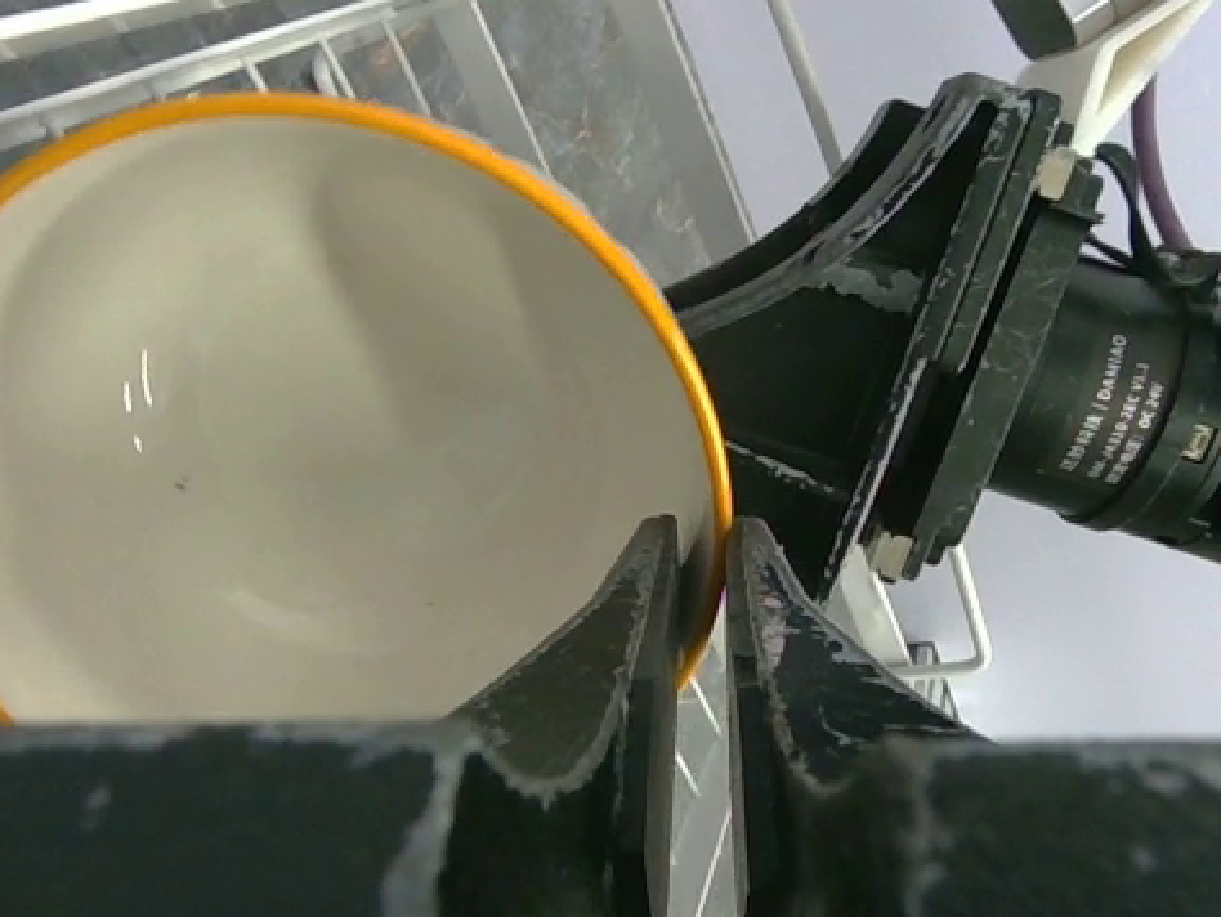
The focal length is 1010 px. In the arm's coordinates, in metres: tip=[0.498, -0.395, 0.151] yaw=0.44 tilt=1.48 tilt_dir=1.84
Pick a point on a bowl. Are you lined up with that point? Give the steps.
Bowl: pixel (282, 408)
Spot straight below the gripper: (473, 575)
Offset right in the image ≈ -0.030 m
Offset up in the image ≈ 0.023 m
Image right, in the arm's axes = (cos(yaw), sin(yaw)) = (cos(0.44), sin(0.44)) = (0.905, 0.426)
Image up, in the arm's axes = (-sin(yaw), cos(yaw)) = (-0.426, 0.905)
Move = offset right · image right + offset up · image up = -0.030 · (0.905, 0.426) + 0.023 · (-0.426, 0.905) = (-0.037, 0.008) m
New position = tip + move = (0.498, -0.395) + (-0.037, 0.008) = (0.461, -0.387) m
Distance to move = √((-0.037)² + 0.008²) = 0.038 m
Lined up (within 0.02 m)? 0.038 ≥ 0.02, so no
